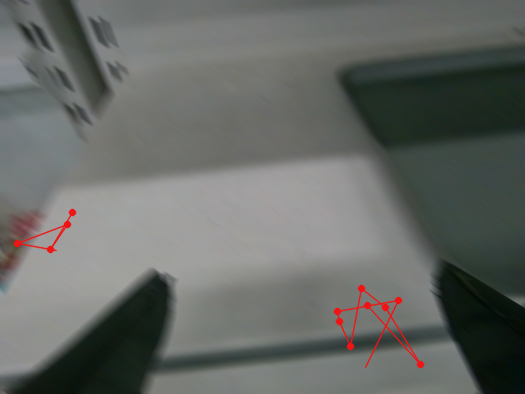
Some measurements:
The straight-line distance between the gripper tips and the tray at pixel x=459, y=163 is 201 mm.
